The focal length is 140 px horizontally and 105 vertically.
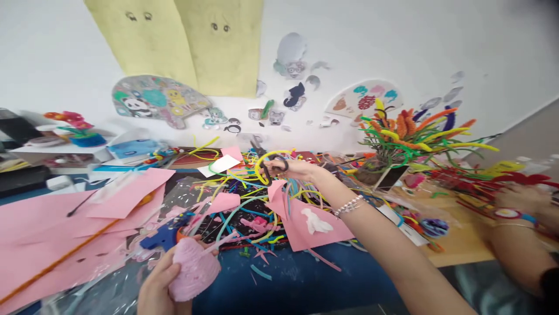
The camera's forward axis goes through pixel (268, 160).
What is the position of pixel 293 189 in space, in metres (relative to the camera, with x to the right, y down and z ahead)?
(0.077, 0.120, 0.433)

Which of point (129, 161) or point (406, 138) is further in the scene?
point (129, 161)

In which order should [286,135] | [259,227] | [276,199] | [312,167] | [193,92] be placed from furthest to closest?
[286,135]
[193,92]
[276,199]
[259,227]
[312,167]

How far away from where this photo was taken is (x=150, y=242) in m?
0.271

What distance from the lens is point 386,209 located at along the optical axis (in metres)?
0.422

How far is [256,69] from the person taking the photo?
17.47 inches

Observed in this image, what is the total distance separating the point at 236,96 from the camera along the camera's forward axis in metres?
0.500

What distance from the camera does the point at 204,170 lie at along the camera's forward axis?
502 millimetres

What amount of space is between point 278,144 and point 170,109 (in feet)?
1.538

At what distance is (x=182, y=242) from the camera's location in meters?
0.177

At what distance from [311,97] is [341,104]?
13.5 centimetres

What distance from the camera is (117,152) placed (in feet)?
1.572

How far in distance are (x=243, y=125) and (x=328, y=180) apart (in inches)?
18.31

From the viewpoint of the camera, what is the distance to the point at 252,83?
47.3 centimetres

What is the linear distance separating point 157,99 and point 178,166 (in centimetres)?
31.9

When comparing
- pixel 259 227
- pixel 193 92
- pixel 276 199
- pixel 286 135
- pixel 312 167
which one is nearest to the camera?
pixel 312 167

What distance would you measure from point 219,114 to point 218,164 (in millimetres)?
265

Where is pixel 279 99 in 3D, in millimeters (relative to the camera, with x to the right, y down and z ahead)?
(40, -309, 525)

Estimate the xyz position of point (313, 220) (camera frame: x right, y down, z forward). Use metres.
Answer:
(0.105, 0.188, 0.329)

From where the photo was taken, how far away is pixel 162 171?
1.528 ft

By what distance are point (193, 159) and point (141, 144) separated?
193 mm

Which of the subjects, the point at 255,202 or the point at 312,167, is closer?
the point at 312,167

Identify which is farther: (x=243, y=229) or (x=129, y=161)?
(x=129, y=161)
